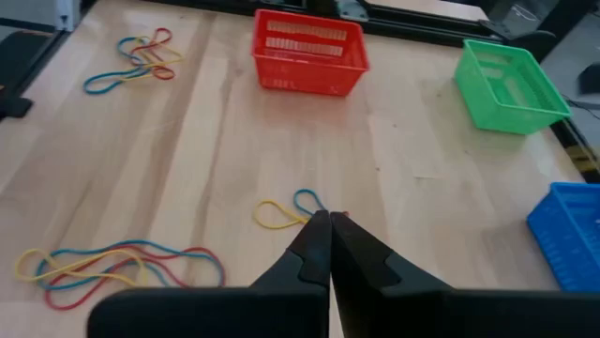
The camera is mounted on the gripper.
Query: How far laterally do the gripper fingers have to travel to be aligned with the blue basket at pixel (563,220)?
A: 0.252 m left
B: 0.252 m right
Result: B
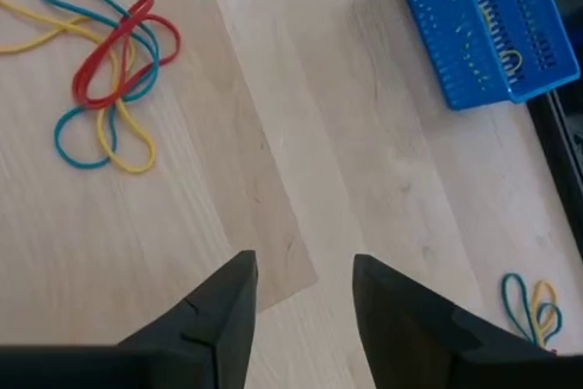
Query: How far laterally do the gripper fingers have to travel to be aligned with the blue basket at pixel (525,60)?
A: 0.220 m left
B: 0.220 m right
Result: B
